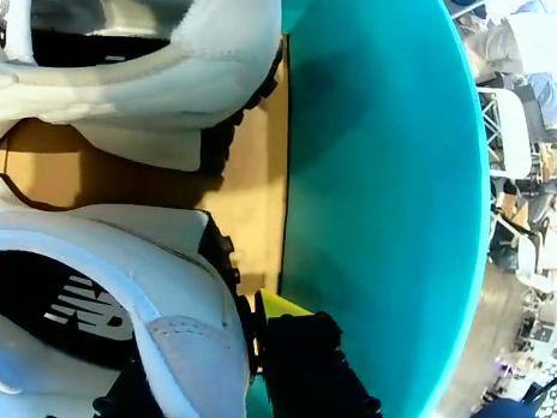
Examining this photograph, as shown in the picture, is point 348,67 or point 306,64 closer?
point 348,67

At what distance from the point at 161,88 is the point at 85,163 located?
10.3 centimetres

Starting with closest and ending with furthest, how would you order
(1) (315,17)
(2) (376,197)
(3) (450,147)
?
1. (3) (450,147)
2. (2) (376,197)
3. (1) (315,17)

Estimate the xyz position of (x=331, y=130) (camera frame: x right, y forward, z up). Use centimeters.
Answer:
(3.0, 13.3, 4.2)

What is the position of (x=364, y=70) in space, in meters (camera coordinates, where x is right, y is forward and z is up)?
(0.044, 0.105, 0.065)

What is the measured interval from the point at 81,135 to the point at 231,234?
12.2 centimetres

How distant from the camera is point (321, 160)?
143 mm

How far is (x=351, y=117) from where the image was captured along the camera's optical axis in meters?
0.118

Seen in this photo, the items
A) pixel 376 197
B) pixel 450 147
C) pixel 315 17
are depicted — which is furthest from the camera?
pixel 315 17

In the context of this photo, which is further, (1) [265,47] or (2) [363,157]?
(2) [363,157]

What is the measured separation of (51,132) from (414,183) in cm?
20.5

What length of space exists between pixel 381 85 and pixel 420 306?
3.56 inches

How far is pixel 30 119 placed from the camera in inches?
4.04

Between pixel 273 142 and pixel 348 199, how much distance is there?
78 mm

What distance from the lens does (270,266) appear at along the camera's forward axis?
0.576 feet

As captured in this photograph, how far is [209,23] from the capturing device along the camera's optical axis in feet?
0.163

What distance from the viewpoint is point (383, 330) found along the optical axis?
9.1cm

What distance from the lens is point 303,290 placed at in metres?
0.153

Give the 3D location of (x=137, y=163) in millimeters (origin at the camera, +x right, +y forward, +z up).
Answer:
(-87, 139, 28)

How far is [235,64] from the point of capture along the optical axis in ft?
0.222

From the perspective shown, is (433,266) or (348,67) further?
(348,67)

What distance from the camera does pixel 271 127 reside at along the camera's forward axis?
174mm
